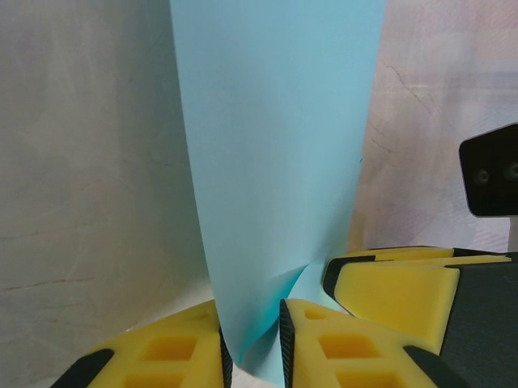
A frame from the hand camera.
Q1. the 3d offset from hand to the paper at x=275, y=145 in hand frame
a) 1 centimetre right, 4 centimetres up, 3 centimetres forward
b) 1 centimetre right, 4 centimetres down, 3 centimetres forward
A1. a

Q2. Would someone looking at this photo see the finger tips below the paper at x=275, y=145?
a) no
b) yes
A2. b

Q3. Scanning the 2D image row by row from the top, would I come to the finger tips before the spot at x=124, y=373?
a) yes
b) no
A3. a

